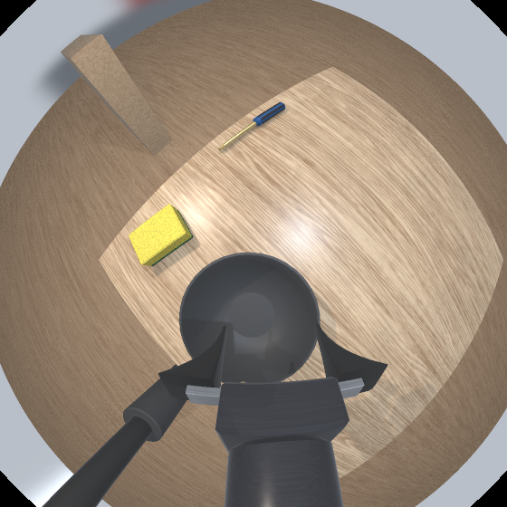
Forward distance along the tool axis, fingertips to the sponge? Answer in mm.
153 mm
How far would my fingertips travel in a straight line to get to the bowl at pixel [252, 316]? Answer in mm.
149 mm
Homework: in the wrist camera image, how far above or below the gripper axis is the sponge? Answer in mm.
up by 24 mm
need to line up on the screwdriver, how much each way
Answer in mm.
left by 9 mm, up by 201 mm
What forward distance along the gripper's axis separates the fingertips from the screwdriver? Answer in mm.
267 mm
